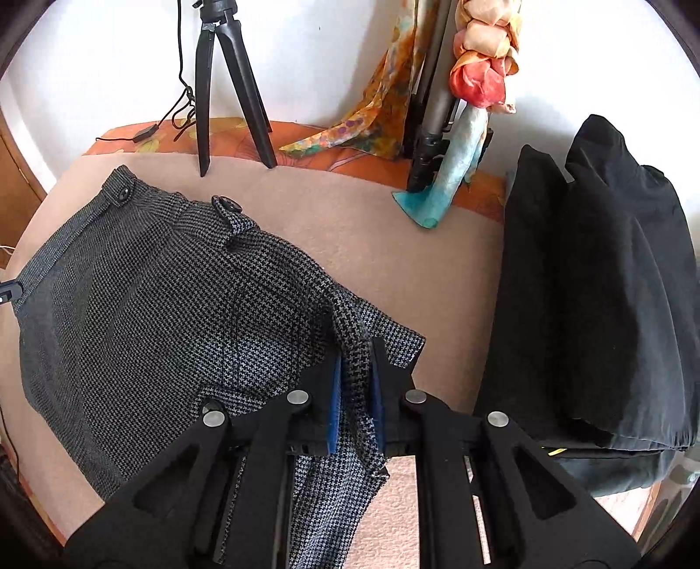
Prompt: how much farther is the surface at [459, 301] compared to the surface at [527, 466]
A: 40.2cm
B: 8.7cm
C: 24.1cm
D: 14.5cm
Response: D

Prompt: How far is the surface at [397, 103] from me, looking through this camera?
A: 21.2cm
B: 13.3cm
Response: A

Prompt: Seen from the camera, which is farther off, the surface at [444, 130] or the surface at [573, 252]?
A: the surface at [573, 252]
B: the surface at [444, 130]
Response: B

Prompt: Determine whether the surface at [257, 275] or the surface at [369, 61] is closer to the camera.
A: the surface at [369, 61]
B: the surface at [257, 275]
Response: B

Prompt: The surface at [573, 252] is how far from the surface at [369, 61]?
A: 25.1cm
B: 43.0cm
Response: A

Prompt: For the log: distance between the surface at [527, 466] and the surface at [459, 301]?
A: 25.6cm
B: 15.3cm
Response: B

